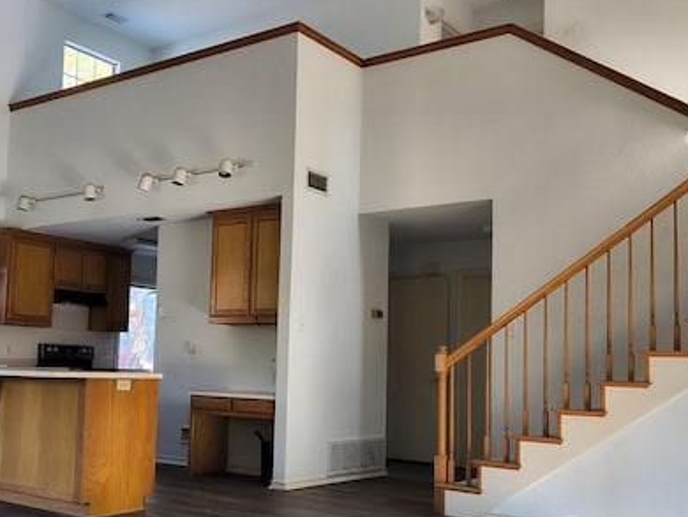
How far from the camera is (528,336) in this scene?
625 centimetres

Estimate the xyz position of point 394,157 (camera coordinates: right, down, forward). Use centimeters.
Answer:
(44, -89, 709)

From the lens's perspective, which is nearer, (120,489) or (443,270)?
(120,489)

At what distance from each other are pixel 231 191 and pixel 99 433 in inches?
110

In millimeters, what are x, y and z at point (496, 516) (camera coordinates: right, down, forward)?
(969, 1646, 4997)

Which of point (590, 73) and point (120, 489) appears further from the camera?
point (590, 73)

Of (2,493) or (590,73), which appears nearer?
(2,493)

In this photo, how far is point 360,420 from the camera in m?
7.07

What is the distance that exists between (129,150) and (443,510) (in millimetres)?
4613

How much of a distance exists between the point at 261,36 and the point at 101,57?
4052mm

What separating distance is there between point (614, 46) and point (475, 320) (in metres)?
2.91

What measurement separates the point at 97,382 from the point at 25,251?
14.0 feet

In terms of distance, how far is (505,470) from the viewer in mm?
5001

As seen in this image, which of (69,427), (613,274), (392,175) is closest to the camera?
(69,427)

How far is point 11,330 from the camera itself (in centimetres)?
836

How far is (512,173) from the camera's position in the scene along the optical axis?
649 cm

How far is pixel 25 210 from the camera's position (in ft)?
27.3

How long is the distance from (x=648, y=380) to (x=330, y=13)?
616cm

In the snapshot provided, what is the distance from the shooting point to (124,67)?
33.7ft

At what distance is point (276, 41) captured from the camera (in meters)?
6.75

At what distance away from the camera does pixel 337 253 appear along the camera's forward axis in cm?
693

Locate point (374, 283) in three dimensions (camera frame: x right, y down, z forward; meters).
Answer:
(0.29, 0.24, 7.44)

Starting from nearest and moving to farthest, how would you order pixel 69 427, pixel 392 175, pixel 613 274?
pixel 69 427 → pixel 613 274 → pixel 392 175
